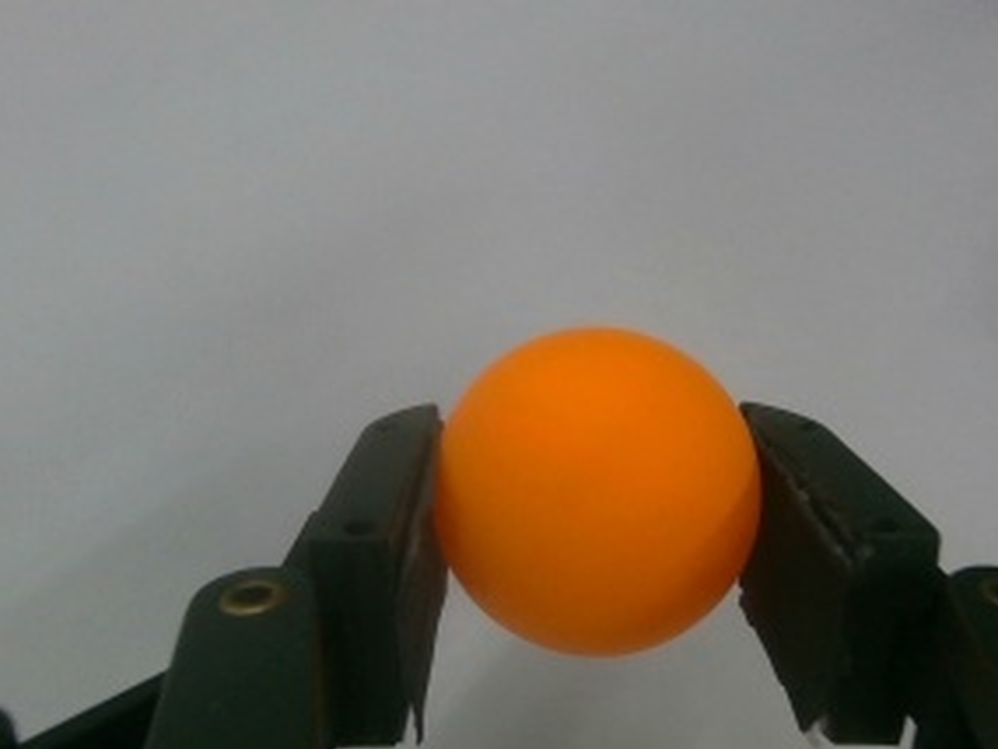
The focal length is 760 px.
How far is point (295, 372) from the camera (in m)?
0.191
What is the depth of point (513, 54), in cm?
28.3
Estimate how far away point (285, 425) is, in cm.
18.3
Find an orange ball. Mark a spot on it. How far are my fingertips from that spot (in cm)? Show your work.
Where the fingertips would meet: pixel (580, 470), depth ≈ 11.4 cm
Orange ball: pixel (600, 477), depth ≈ 6.8 cm
Forward = object depth - fingertip depth = 6.8 - 11.4 = -4.6 cm
Right of the fingertips ≈ -0.2 cm
Down from the fingertips ≈ -0.2 cm
Total distance = √(forward² + right² + down²) = √((-4.6)² + (-0.2)² + (-0.2)²) = 4.6 cm
